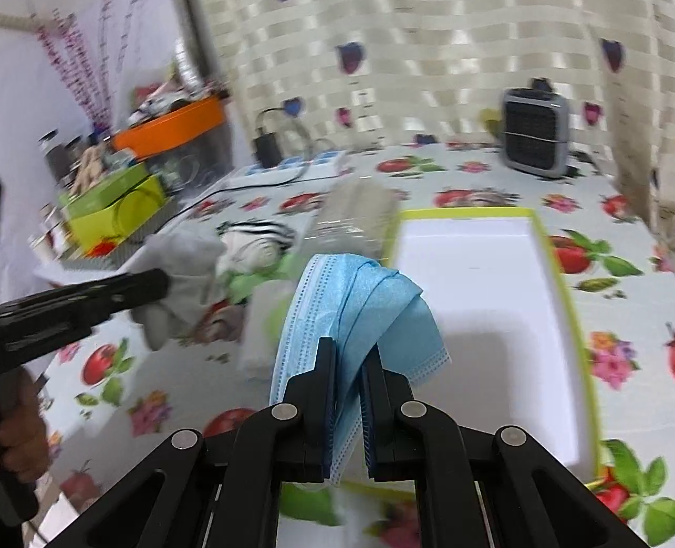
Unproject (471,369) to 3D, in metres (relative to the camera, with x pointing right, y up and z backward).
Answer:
(0.098, -0.070, -0.214)

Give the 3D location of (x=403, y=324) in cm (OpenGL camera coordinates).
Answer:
(2.7, -2.1, -13.2)

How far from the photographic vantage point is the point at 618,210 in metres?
0.30

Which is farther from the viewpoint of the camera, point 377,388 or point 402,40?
point 402,40

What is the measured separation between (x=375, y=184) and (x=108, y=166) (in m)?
0.85

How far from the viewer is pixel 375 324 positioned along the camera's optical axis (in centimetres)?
12.6

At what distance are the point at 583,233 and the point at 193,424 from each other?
444 mm

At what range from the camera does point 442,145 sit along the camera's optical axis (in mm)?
591

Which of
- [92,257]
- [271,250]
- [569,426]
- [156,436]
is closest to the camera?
[569,426]

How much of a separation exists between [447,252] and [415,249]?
0.04 meters

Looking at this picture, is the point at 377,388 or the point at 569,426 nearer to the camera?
the point at 377,388

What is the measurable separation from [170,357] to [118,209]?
41.2 centimetres

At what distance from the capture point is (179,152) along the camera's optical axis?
2.192 ft

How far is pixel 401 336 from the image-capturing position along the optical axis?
13.0 cm

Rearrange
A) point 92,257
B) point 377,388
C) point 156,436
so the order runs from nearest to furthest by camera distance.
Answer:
point 377,388 < point 156,436 < point 92,257

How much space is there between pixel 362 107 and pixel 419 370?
0.60m

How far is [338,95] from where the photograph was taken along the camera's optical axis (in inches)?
23.24

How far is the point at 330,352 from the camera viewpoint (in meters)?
0.11

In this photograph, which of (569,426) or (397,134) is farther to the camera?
(397,134)

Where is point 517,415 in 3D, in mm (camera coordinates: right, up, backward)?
(119, -95, -175)

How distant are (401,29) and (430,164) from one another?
25.9 centimetres

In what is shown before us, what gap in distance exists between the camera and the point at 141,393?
265 mm

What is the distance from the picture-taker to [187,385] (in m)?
0.27
